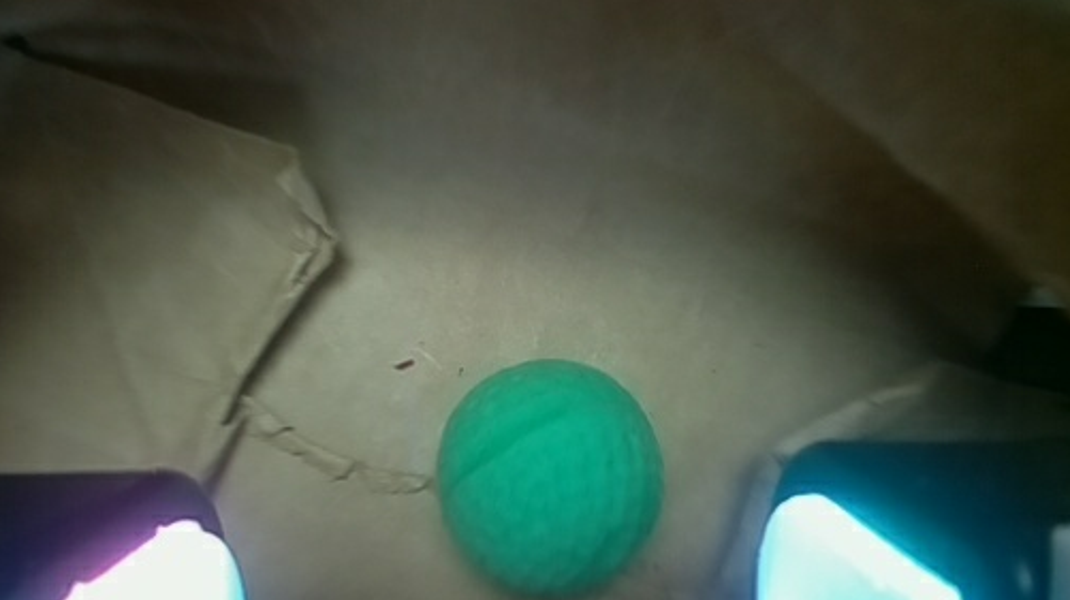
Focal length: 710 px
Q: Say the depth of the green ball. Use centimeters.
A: 13.0 centimeters
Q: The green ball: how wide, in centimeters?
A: 4.5 centimeters
